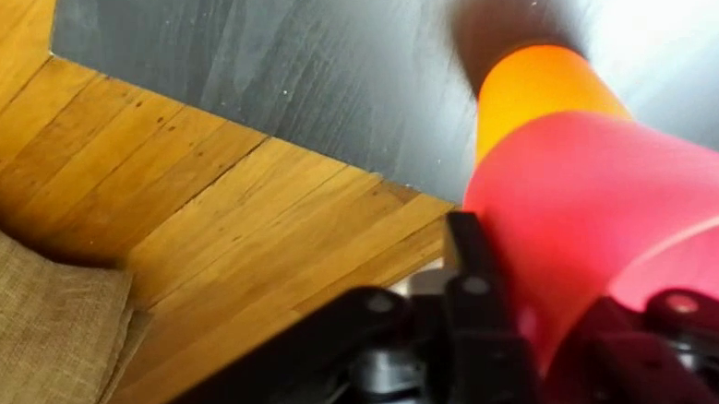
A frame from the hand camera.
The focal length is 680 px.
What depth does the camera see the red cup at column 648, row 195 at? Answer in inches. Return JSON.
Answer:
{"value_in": 5.0}
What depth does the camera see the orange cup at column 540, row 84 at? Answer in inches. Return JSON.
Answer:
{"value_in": 11.0}
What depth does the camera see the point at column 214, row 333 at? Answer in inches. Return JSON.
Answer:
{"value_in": 46.3}
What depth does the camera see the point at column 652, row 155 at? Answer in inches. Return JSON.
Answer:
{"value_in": 5.6}
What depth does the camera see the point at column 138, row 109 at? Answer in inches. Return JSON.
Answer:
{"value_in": 34.9}
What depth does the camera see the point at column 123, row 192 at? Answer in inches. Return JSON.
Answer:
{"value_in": 38.5}
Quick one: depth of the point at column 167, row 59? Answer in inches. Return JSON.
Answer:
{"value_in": 13.1}
